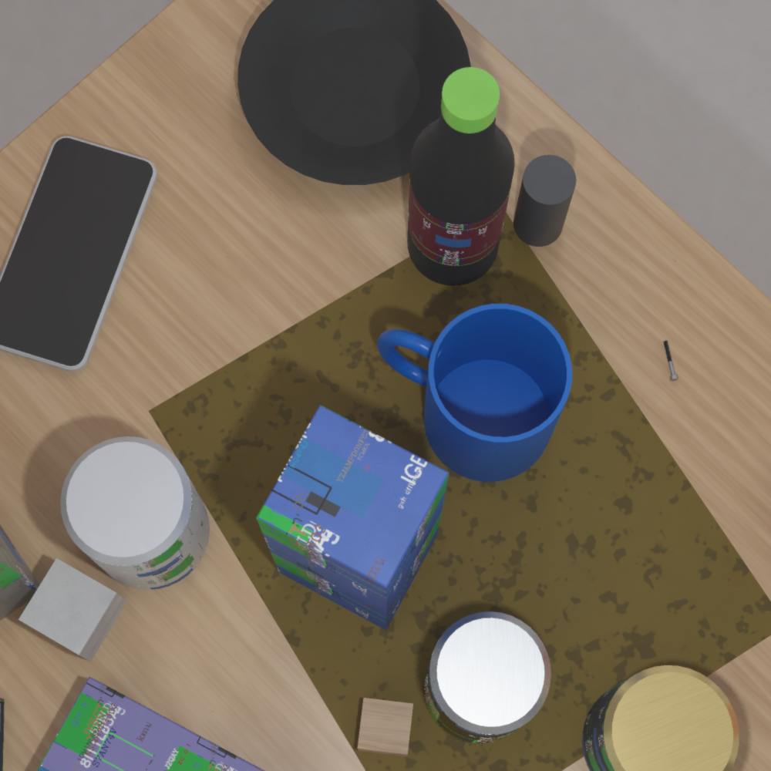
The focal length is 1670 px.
> Is the bolt at 670,362 more remote from the camera than pixel 483,617? Reply YES or NO.
YES
> Is the bottle at 459,183 more remote from the camera than pixel 390,129? Reply YES or NO.
NO
> Give me the depth of the cube at 73,610. Give it in centimetres.
99.1
> How far back from the lens is pixel 499,402, in centimetres?
106.3
> So how far away from us is pixel 126,581 in this picture, in centimetres?
100.7
> Work out how far pixel 136,671 is from the camera's viewpoint. Give it in centimetres.
102.4
